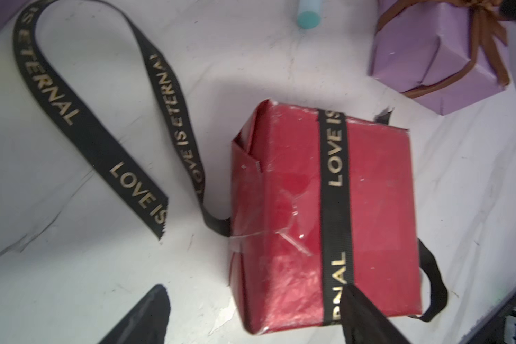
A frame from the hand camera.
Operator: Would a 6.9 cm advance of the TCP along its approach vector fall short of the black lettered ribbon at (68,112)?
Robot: Yes
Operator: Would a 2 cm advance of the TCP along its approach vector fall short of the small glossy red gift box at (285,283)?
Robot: Yes
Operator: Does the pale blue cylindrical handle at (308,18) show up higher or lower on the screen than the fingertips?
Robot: Higher
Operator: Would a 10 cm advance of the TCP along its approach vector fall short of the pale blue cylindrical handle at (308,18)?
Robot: Yes
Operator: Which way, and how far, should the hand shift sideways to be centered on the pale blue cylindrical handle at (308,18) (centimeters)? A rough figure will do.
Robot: Right 5 cm
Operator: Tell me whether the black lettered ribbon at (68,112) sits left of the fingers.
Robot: Yes
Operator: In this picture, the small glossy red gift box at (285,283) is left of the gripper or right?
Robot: Right
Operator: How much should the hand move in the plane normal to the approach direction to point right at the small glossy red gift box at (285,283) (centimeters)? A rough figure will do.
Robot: Right 2 cm / down 3 cm
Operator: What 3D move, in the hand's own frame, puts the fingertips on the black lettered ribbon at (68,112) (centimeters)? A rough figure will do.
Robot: Left 14 cm / up 4 cm / forward 11 cm
